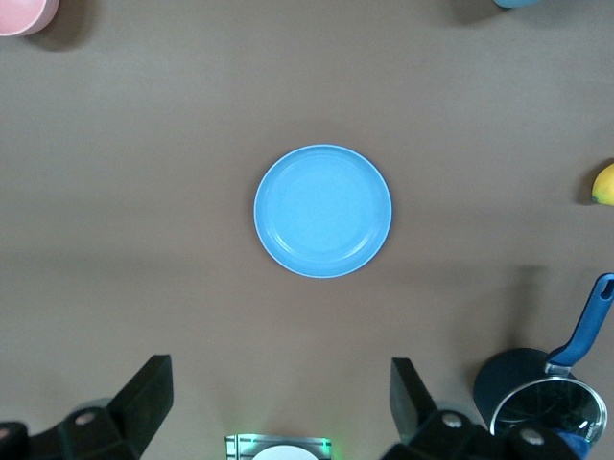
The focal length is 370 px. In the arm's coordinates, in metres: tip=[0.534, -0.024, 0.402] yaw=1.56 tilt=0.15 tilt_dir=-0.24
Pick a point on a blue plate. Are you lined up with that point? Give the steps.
Blue plate: pixel (322, 206)
Where the gripper would land: (307, 202)
Error right in the picture ≈ 0.022 m
Error up in the picture ≈ -0.006 m
Picture right, in the arm's axes = (cos(yaw), sin(yaw)) = (cos(1.56), sin(1.56)) = (0.011, 1.000)
Picture up, in the arm's axes = (-sin(yaw), cos(yaw)) = (-1.000, 0.011)
Move = error right * picture right + error up * picture up = 0.022 * (0.011, 1.000) + (-0.006) * (-1.000, 0.011) = (0.006, 0.022) m
New position = tip + move = (0.534, -0.024) + (0.006, 0.022) = (0.540, -0.002) m
Distance to move = sqrt(0.006^2 + 0.022^2) = 0.023 m
Lined up (within 0.02 m)? 0.023 >= 0.02, so no
